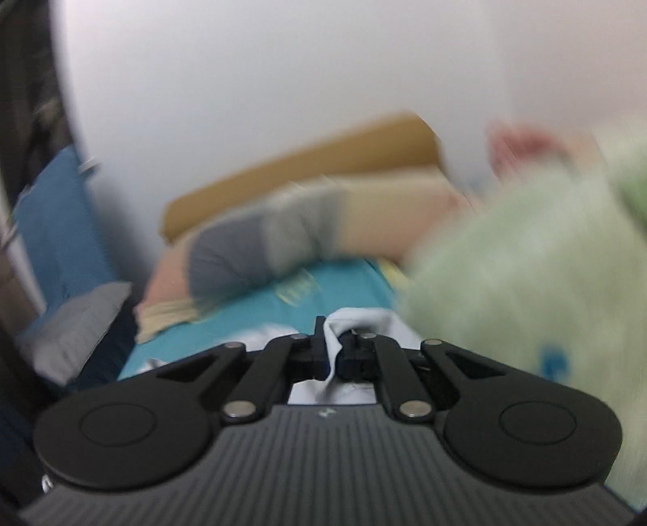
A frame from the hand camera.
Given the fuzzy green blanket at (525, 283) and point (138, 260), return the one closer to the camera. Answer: the fuzzy green blanket at (525, 283)
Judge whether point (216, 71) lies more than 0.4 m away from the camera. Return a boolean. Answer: true
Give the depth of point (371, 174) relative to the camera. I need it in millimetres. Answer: ~786 mm
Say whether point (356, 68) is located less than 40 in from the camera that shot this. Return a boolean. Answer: true
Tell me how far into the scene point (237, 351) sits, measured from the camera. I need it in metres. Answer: ~0.081 m
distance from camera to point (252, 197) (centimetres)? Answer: ~77.8 cm
